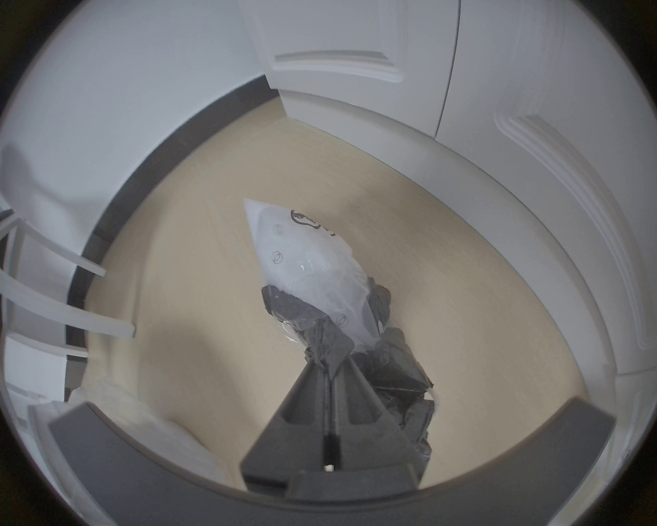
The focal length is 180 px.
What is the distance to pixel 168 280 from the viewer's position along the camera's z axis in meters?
0.25

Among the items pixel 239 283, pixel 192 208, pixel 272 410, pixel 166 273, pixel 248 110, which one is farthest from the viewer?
pixel 248 110

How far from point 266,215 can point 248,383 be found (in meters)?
0.20

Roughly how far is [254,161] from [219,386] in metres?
0.40

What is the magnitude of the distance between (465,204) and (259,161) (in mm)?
370

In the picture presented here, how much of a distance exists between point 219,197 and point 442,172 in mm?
375

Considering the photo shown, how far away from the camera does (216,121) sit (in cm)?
40.5

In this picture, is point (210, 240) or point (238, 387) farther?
point (210, 240)

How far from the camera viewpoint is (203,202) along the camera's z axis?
1.007ft

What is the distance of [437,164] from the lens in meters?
0.18

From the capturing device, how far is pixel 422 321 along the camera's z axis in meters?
0.17

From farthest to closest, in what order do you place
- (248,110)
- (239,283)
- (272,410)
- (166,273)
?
(248,110) > (166,273) > (239,283) > (272,410)

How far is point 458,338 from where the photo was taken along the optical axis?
0.16m

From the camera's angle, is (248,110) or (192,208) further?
(248,110)

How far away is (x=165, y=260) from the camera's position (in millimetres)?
272

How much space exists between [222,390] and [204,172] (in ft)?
1.52

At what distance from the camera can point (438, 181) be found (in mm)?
198

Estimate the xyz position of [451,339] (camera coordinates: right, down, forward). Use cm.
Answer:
(13.3, 8.2, 16.0)

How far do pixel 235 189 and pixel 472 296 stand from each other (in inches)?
16.11

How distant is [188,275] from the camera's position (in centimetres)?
24.8

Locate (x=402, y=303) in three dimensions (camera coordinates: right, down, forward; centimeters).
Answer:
(8.2, 4.3, 18.4)

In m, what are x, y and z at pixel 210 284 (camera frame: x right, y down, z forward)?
(-0.175, 0.031, 0.233)

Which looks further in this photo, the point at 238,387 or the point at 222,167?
the point at 222,167
